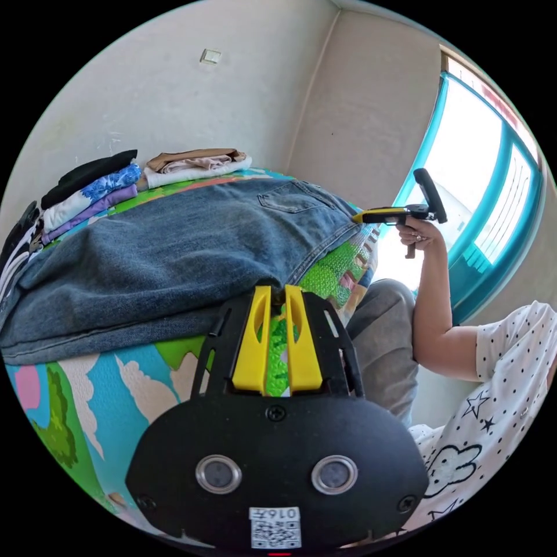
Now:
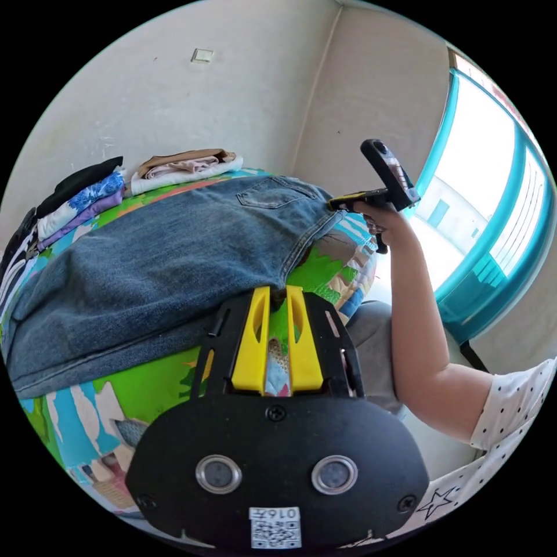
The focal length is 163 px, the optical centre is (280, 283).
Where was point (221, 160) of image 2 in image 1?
[233, 159]
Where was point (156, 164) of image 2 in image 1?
[172, 159]
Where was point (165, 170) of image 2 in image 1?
[181, 165]
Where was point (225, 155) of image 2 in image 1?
[237, 154]
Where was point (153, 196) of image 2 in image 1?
[172, 189]
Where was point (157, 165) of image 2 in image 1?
[173, 160]
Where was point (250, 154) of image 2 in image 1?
[252, 154]
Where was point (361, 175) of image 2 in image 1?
[354, 175]
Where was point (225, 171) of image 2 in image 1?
[236, 170]
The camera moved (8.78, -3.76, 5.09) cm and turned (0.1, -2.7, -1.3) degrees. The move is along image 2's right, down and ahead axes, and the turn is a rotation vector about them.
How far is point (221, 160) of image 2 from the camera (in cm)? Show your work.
Match in image 1: (233, 159)
Lens distortion: too large to triangulate
Depth ≈ 60.9 cm
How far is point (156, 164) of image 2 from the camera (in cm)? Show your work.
Match in image 1: (172, 159)
Lens distortion: too large to triangulate
Depth ≈ 45.0 cm
